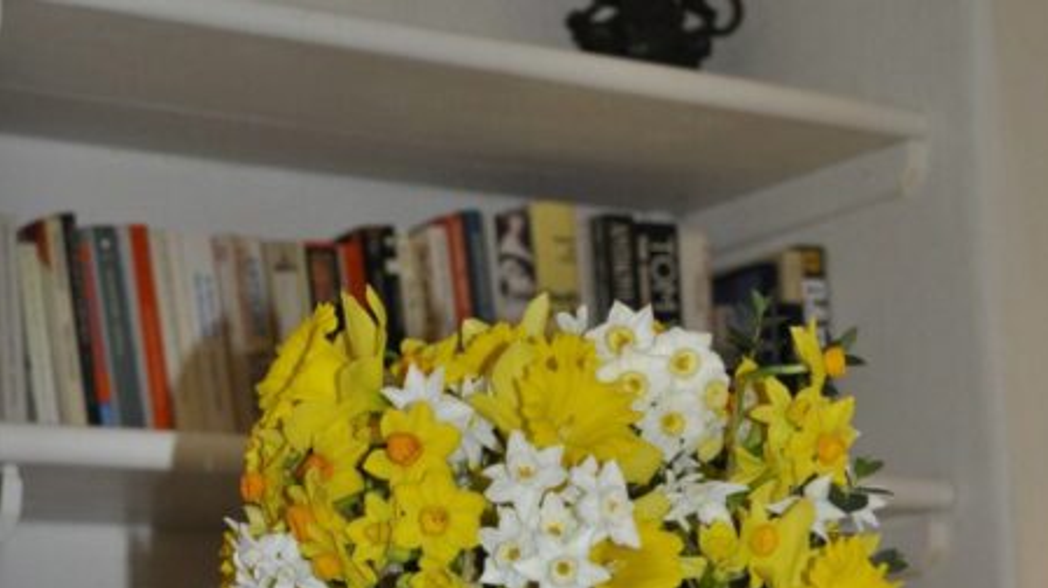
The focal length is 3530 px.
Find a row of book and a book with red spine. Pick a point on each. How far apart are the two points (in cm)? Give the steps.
Row of book: at (257, 292), depth ≈ 280.1 cm
Book with red spine: at (150, 330), depth ≈ 274.6 cm
Offset across the image ≈ 8.8 cm
Depth offset = 280.1 - 274.6 = 5.5 cm
Straight-line distance = √(offset across the image² + depth offset²) = √(8.8² + 5.5²) = 10.4 cm
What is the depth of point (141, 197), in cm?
293.8
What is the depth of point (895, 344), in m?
2.963
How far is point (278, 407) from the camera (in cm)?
189.3
